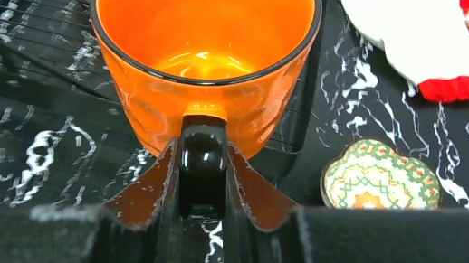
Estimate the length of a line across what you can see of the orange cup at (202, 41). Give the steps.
Physical span ≈ 7.3 cm
Opposite edges: (99, 39), (311, 44)
Apparent span = √((311 − 99)² + (44 − 39)²) = 212 px
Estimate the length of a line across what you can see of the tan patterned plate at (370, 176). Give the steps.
Physical span ≈ 9.6 cm
Opposite edges: (322, 173), (435, 175)
Apparent span = √((435 − 322)² + (175 − 173)²) = 113 px
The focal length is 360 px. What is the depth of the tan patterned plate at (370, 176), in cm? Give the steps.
Distance from the camera = focal length × physical span / apparent span = 360 × 9.6 / 113 = 30.6 cm
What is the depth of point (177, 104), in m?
0.122
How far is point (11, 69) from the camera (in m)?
0.308
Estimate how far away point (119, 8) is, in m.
0.150
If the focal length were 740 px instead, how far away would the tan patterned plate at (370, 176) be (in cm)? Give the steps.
Distance from the camera = focal length × physical span / apparent span = 740 × 9.6 / 113 = 62.9 cm
